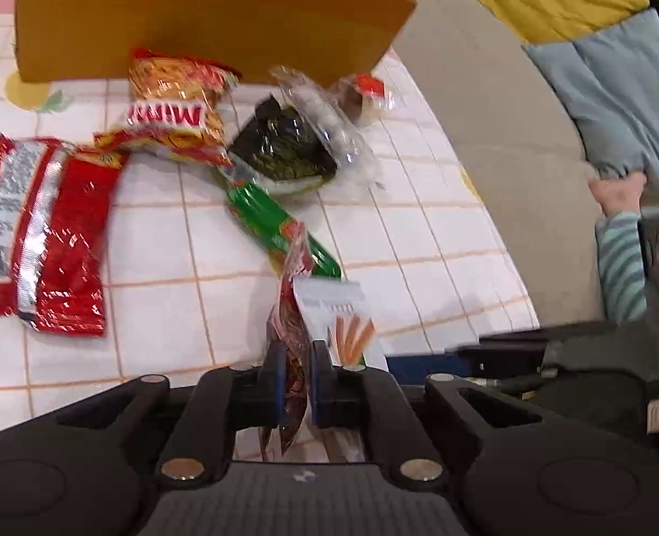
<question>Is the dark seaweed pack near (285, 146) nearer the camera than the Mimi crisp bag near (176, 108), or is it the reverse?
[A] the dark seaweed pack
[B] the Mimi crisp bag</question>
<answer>[B]</answer>
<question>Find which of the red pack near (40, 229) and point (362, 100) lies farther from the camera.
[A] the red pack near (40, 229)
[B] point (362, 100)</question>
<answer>[B]</answer>
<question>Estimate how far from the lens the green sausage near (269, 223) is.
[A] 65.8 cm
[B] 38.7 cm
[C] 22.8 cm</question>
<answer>[C]</answer>
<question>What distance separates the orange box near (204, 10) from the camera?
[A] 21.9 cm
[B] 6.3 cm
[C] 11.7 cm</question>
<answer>[A]</answer>
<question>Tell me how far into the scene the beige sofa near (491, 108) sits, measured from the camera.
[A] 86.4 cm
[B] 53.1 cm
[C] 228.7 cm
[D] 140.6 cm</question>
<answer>[B]</answer>
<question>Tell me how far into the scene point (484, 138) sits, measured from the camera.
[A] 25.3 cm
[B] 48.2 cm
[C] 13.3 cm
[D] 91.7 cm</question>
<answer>[B]</answer>
